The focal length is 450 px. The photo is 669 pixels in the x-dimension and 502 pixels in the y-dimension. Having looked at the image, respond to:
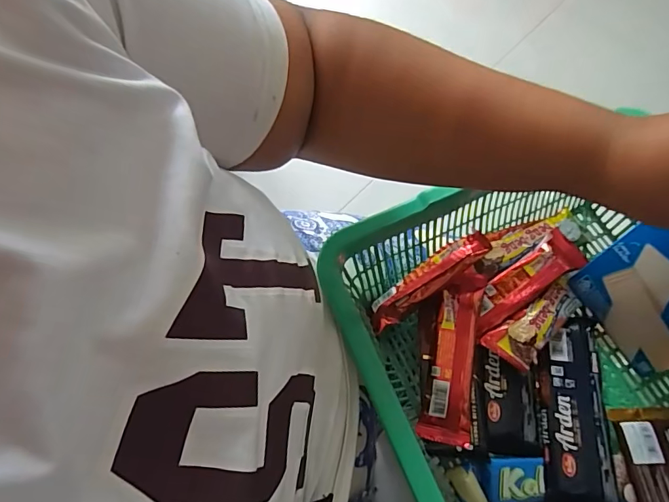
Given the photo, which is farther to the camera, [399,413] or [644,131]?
[399,413]

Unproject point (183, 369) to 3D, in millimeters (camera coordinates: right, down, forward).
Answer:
(-57, 45, 173)

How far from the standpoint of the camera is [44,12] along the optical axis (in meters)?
0.151

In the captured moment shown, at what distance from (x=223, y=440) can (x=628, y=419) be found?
37.7 cm

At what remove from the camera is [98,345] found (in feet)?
0.535

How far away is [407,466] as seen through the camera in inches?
12.72

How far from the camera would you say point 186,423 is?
0.570ft

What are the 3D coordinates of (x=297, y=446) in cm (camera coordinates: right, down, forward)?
(-1.8, 9.8, 22.6)

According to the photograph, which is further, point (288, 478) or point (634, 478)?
point (634, 478)

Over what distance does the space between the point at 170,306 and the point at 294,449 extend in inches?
4.08

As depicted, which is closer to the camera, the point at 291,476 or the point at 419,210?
the point at 291,476

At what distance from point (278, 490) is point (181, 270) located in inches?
4.35

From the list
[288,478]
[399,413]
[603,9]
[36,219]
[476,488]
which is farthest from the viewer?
[603,9]

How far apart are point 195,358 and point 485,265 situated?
1.108 feet

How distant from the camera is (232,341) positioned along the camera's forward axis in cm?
18.3

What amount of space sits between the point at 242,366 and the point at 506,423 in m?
0.311

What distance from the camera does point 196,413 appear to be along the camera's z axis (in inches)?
6.88

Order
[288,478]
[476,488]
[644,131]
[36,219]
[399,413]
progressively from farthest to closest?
1. [476,488]
2. [399,413]
3. [644,131]
4. [288,478]
5. [36,219]

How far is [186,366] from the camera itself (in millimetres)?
173

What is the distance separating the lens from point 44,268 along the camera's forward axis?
0.145 m

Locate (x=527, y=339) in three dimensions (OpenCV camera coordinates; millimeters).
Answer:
(178, 82, 408)

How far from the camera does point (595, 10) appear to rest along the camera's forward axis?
59.03 inches

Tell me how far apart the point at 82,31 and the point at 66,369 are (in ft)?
0.383
